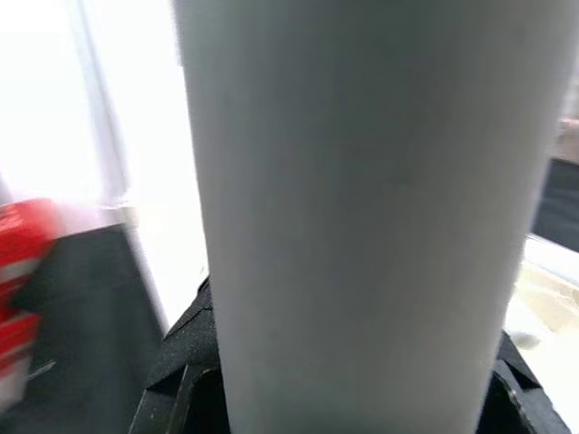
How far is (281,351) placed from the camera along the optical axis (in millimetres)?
53

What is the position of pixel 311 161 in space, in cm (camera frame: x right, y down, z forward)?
(0.2, -0.6, 4.1)

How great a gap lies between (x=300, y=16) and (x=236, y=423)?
60 mm

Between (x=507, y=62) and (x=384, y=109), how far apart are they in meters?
0.013

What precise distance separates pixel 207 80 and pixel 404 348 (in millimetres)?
43

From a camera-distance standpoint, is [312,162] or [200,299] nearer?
[312,162]

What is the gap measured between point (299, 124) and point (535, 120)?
0.026m

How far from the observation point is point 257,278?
5.0 cm

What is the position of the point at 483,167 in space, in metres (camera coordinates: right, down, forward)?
(0.021, -0.005, 0.040)

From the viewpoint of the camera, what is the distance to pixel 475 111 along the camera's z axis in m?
0.037

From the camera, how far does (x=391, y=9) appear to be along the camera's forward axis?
34mm

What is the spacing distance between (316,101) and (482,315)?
0.037m

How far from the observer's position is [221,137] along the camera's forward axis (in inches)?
1.75

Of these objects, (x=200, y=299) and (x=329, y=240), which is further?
(x=200, y=299)

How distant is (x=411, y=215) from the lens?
0.136 feet

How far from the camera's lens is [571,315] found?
27.6 cm

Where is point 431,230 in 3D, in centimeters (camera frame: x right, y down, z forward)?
(1.6, 0.2, 4.2)

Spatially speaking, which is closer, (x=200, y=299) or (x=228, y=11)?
(x=228, y=11)

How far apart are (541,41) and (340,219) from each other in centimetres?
2.7

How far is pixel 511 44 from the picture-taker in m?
0.036

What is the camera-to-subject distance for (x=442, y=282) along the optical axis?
46 mm
